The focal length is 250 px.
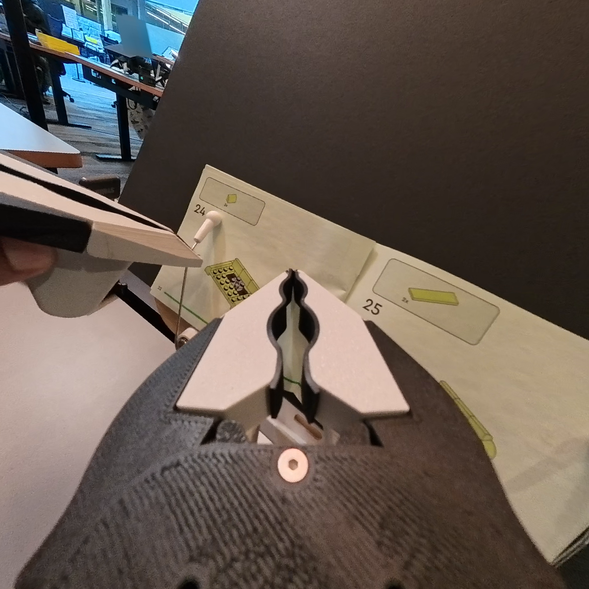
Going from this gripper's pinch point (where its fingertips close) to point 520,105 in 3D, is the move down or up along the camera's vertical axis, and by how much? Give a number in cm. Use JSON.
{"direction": "up", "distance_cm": 6.8}

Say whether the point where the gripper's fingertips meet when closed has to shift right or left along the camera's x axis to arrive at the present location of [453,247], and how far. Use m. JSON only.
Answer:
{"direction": "right", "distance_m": 0.077}

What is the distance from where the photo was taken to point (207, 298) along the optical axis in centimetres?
17.1

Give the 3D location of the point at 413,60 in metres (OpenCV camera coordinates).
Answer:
(0.059, -0.116, 0.123)

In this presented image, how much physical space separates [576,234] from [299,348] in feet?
0.442

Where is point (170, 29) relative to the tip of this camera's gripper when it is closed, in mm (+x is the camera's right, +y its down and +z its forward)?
(-2320, -4946, 4480)

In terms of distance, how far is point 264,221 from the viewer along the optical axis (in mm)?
156

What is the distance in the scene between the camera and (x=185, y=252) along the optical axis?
0.147 metres

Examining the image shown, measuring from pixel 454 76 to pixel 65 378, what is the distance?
393 mm

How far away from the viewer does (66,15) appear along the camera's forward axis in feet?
11.964

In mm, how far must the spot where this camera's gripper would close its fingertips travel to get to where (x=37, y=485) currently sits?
262

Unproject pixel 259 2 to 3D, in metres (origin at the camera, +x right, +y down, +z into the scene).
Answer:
(-0.022, -0.181, 0.153)

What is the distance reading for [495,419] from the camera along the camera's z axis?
4.44 inches

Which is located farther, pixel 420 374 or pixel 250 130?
pixel 250 130

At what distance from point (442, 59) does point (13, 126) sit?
0.921 m

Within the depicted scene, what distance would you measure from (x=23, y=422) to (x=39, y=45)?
168.73 inches

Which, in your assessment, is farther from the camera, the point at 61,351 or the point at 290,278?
the point at 61,351

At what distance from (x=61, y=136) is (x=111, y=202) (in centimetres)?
386.5

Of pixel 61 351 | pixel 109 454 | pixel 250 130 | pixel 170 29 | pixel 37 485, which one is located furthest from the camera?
pixel 170 29

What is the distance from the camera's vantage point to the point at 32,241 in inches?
3.65

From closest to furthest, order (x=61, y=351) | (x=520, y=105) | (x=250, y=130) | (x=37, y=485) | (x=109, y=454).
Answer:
1. (x=109, y=454)
2. (x=520, y=105)
3. (x=250, y=130)
4. (x=37, y=485)
5. (x=61, y=351)

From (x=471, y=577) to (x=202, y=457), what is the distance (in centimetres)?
4.9

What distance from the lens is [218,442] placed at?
0.057 metres

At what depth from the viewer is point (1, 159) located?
0.112 meters

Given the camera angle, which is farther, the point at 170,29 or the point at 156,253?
the point at 170,29

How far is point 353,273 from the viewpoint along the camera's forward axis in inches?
5.40

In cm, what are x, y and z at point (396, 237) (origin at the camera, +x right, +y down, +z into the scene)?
(5.3, -3.0, 12.8)
